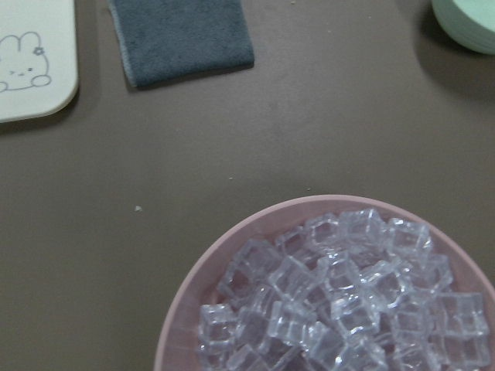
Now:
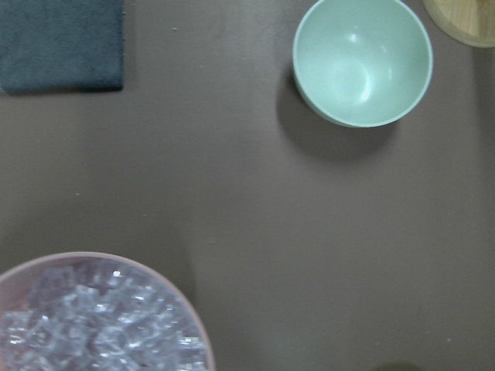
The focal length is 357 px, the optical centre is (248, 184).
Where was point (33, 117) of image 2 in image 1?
[169, 107]
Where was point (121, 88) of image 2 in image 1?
[252, 63]
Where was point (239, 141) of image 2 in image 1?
[388, 95]
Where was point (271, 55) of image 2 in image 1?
[395, 8]
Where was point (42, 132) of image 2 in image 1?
[181, 120]
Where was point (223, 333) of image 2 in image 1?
hidden
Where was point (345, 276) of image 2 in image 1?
out of view
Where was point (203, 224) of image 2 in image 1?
[375, 186]
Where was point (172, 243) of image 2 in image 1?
hidden
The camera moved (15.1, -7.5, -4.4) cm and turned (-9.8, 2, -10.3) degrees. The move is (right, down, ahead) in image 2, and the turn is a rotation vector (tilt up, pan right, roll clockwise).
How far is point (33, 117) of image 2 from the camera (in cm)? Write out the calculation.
In image 1: (169, 107)
Lens distortion: small
With the camera's turn undone = (169, 107) rotated by (9.8, -2, 10.3) degrees = (173, 24)
Parallax in x = 173 - 33 = 140 px
Pixels from centre = 173 - 248 = -75 px
Depth = (focal length · move right - pixels from centre · move ahead) / parallax = (357 · 15.1 - (-75) · (-4.4)) / 140 = (5390.7 - 330) / 140 = 5060.7 / 140 = 36.1 cm
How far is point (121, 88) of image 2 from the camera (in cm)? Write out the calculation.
In image 1: (252, 63)
Lens distortion: small
With the camera's turn undone = (252, 63) rotated by (9.8, -2, 10.3) degrees = (268, -8)
Parallax in x = 268 - 121 = 147 px
Pixels from centre = 268 - 248 = 20 px
Depth = (focal length · move right - pixels from centre · move ahead) / parallax = (357 · 15.1 - 20 · (-4.4)) / 147 = (5390.7 - (-88)) / 147 = 5478.7 / 147 = 37.3 cm
